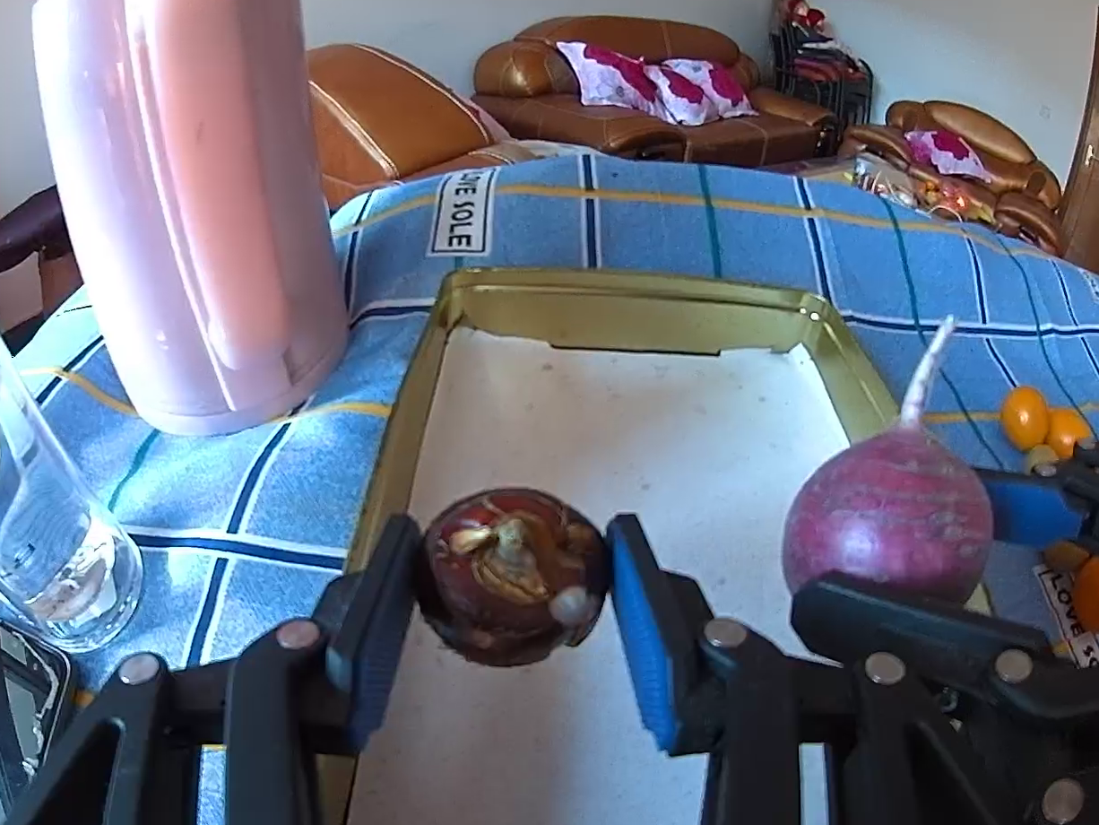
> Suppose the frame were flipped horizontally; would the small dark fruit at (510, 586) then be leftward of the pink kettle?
Yes.
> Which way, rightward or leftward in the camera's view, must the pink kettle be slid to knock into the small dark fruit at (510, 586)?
Rightward.
